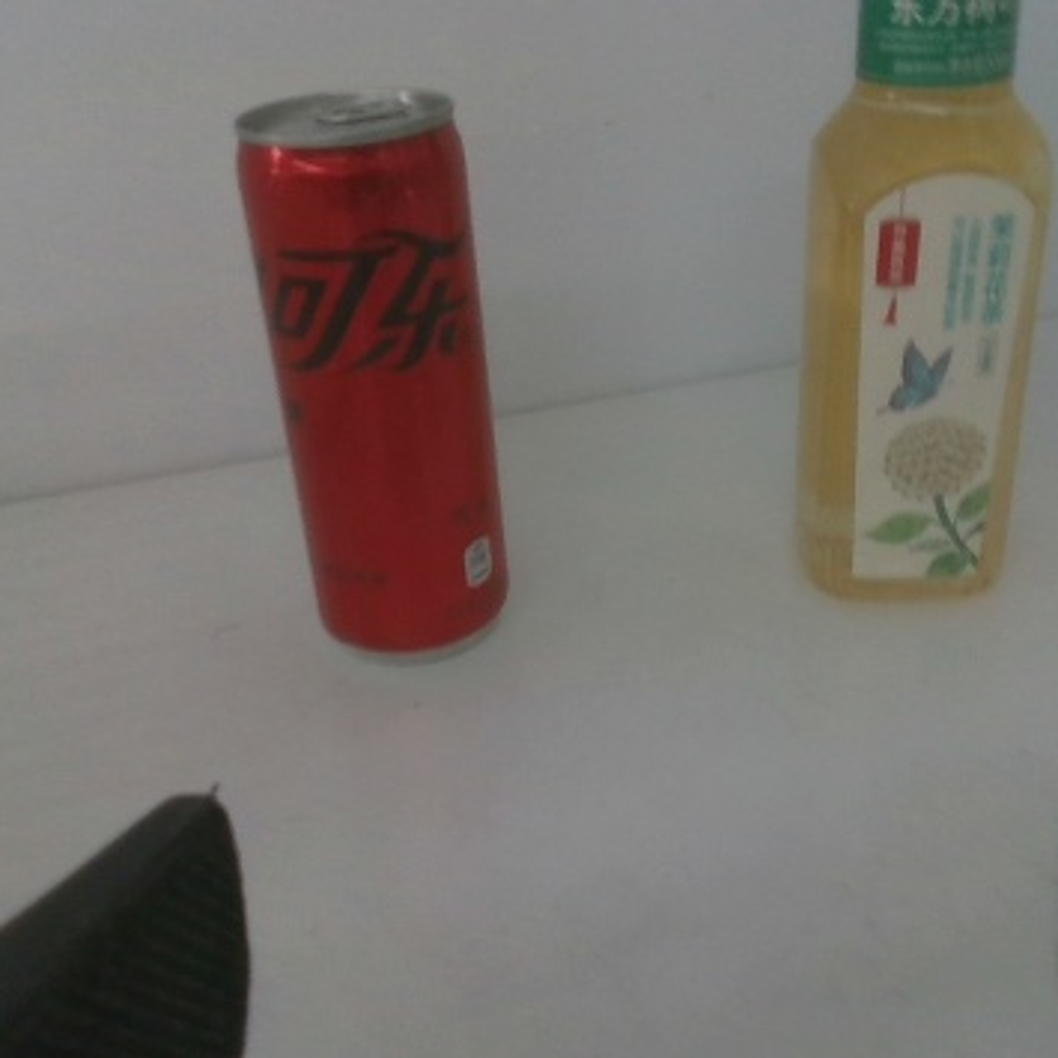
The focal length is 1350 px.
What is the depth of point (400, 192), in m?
0.310
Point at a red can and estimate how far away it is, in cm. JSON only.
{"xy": [350, 153], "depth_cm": 30.4}
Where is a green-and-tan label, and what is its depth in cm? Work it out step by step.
Pixel: (934, 43)
Opposite edges: (859, 43), (1014, 43)
Size in pixels = 1014 - 859 = 155 px
Actual size: about 3.8 cm
Distance from the camera = focal length * actual size / size in pixels = 1350 * 3.8 / 155 = 33.1 cm
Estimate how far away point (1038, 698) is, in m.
0.376
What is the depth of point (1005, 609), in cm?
41.5
